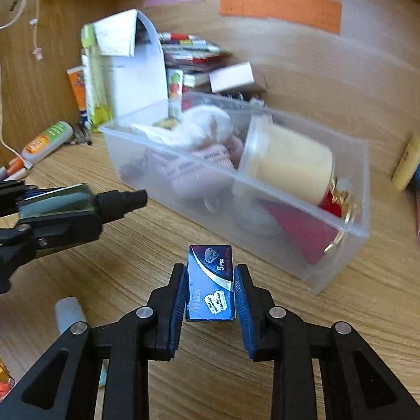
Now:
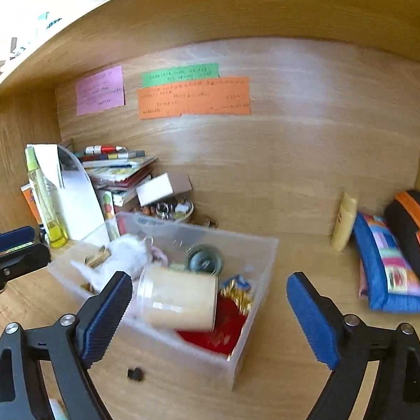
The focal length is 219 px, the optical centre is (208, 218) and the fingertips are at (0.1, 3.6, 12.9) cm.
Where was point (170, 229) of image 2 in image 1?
[244, 116]
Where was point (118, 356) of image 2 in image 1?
[175, 242]
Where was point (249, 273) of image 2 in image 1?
[338, 172]
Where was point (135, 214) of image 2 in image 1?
[208, 95]
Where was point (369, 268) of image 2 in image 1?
out of view
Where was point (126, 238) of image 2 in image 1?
[205, 107]
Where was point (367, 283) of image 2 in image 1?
out of view
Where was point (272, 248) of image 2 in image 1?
[362, 150]
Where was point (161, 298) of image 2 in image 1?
[277, 148]
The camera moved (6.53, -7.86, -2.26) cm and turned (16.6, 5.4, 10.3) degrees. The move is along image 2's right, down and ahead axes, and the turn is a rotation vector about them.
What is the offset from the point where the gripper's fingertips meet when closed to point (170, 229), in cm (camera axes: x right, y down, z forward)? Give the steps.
In image 1: (244, 116)
Lens distortion: too large to triangulate
Depth ≈ 31.5 cm
Right of the camera = (x - centre x) · depth / focal length = (170 - 208) · 31.5 / 219 = -5.5 cm
Down from the camera = (y - centre y) · depth / focal length = (229 - 218) · 31.5 / 219 = 1.6 cm
From the fingertips = (right, down, depth) - fingertips = (-5.5, 1.6, 31.5) - (0.1, 3.6, 12.9) = (-5.6, -2.0, 18.6) cm
Between the fingers? no
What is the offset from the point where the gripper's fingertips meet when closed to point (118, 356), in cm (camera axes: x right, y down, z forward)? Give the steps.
In image 1: (175, 242)
Lens distortion: too large to triangulate
Depth ≈ 20.0 cm
Right of the camera ≈ -10.4 cm
Down from the camera ≈ 15.9 cm
From the fingertips = (right, down, depth) - fingertips = (-10.4, 15.9, 20.0) - (0.1, 3.6, 12.9) = (-10.5, 12.3, 7.1) cm
Between the fingers? no
